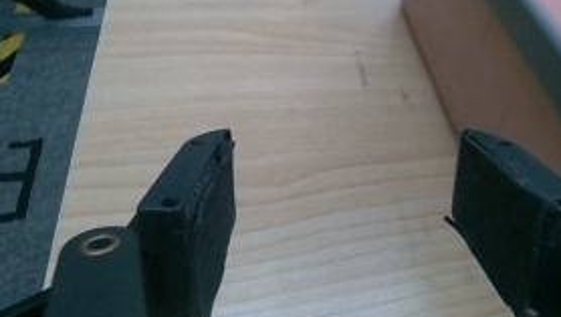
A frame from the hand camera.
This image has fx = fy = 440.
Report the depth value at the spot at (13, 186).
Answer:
roughly 0.927 meters
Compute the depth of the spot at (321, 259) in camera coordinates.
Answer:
roughly 0.183 meters
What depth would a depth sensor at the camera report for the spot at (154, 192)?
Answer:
roughly 0.076 meters
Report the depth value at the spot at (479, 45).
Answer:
roughly 0.186 meters
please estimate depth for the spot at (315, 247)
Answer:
roughly 0.186 meters
